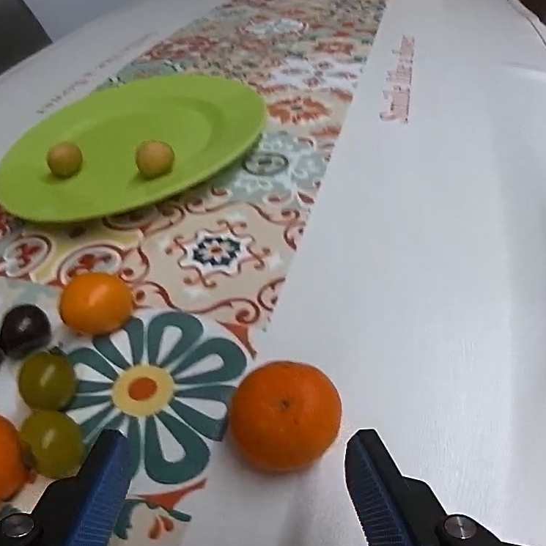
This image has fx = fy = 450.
Query: Estimate the lone orange seen at [285, 415]'s real width, not how big it looks in the image. Use centimeters. Round it. Just the number.
Result: 4
Query: Estimate the distance that separates the green plate seen at [157, 111] and the lone orange seen at [285, 415]. Use centimeters. Round it. Just the number.
Result: 32
Query: How far into the scene is the lone orange seen at [285, 415], counting from the camera in centimeters? Round it. Just the number.
Result: 15
